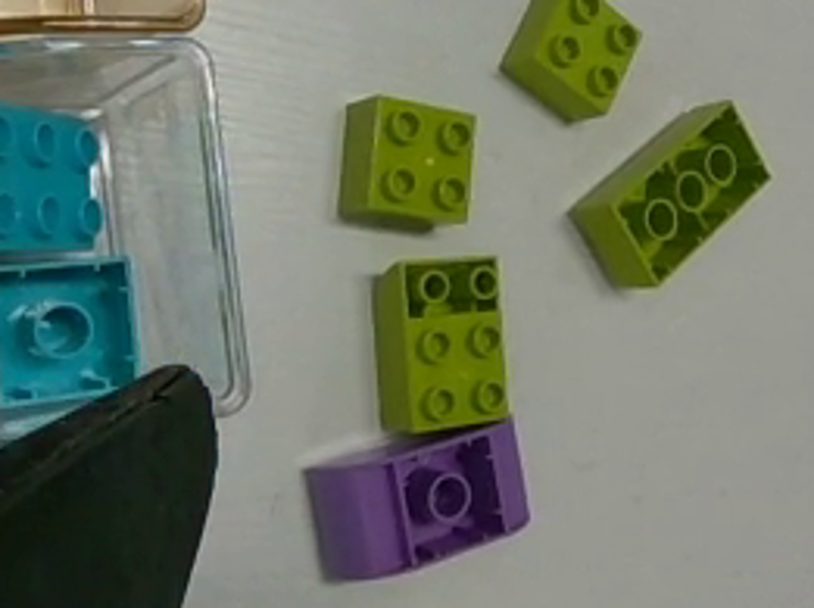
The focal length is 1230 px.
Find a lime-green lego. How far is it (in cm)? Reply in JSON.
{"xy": [672, 194], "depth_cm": 39.4}
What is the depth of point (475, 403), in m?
0.346
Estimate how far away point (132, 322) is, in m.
0.287
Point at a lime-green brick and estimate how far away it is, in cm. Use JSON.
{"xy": [438, 310], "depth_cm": 34.9}
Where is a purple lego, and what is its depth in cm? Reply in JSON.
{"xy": [403, 506], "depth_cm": 32.9}
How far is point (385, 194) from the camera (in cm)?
33.4
